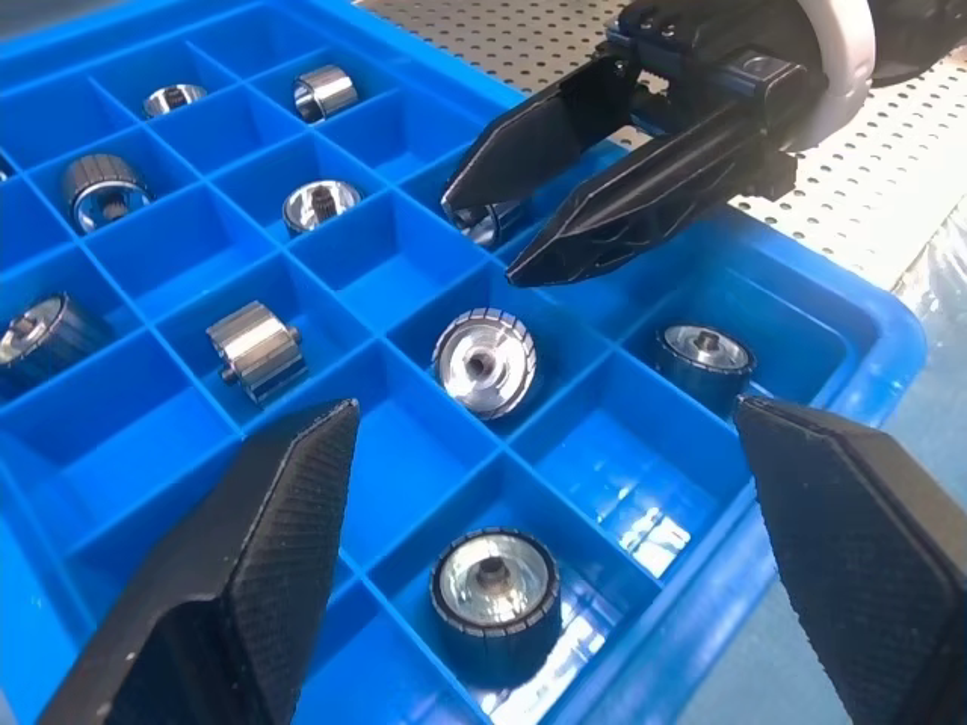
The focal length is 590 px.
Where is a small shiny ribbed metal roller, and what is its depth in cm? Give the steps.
Position in the image: (257, 346)
Endpoints: (220, 375), (296, 327)
Size in pixels = √((296 - 220)² + (375 - 327)²) = 90 px
Real size ≈ 3.0 cm
Distance = focal length · real size / size in pixels = 590 · 3.0 / 90 = 19.7 cm
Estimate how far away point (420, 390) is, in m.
0.19
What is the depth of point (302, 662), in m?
0.07
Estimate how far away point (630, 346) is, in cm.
20.1
